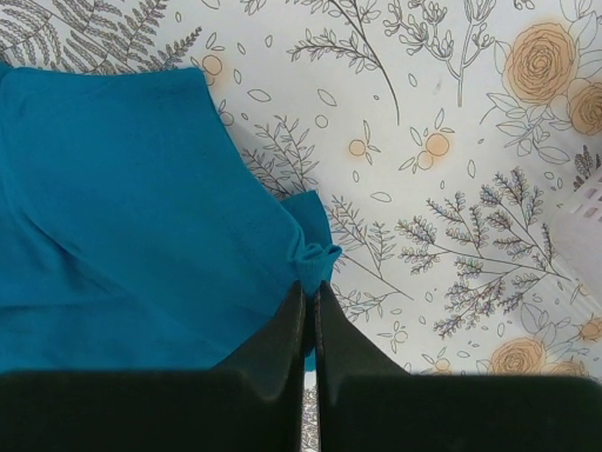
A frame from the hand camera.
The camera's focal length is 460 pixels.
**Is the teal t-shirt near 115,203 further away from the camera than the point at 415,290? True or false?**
False

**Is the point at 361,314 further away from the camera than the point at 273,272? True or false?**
True

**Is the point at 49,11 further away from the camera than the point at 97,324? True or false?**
False

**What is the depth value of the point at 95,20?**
Maybe 19.7 centimetres.

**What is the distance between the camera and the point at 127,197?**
Its depth is about 20.7 centimetres.

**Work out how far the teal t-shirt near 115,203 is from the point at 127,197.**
0.6 centimetres

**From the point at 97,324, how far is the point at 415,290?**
Estimated: 16.8 centimetres.

